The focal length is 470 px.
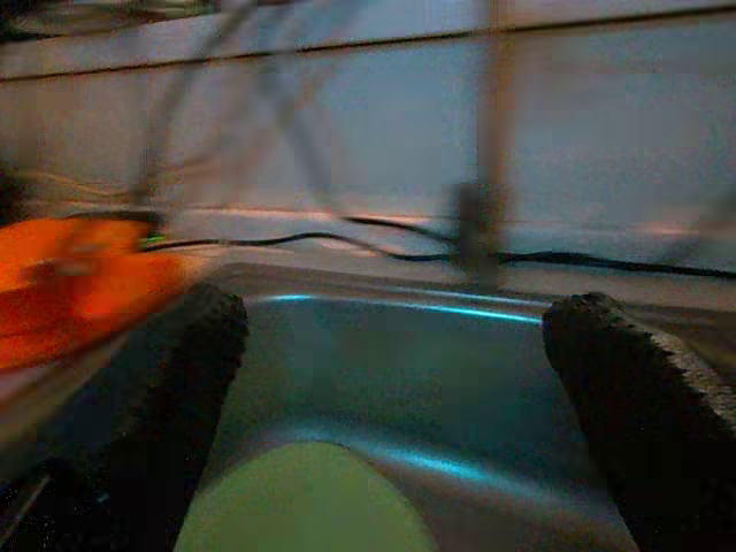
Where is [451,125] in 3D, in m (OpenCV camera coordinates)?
(0.069, -0.122, 0.388)

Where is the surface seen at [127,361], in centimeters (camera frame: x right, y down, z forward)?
(-3.5, 1.3, 6.7)

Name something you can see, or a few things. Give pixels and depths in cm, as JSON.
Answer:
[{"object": "thin upright faucet stem", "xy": [482, 220], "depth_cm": 35.5}]

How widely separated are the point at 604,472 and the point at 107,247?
1.502 ft

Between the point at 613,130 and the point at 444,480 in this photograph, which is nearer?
the point at 613,130

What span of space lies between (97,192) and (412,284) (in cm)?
45.3

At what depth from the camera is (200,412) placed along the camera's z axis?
76 mm

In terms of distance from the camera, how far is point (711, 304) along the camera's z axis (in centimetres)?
33.5

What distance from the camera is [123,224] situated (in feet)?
1.499

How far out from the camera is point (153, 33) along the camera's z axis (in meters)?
0.452

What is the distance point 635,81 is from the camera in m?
0.329

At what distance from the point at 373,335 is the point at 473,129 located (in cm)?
19.3

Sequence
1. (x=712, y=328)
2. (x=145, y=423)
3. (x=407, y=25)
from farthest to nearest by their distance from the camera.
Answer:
(x=407, y=25) > (x=712, y=328) > (x=145, y=423)

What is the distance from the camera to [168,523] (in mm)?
66

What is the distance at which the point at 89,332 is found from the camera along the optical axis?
370 mm

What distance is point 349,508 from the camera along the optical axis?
0.384 m

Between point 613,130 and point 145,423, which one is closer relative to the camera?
point 145,423

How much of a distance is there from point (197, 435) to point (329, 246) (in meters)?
0.420
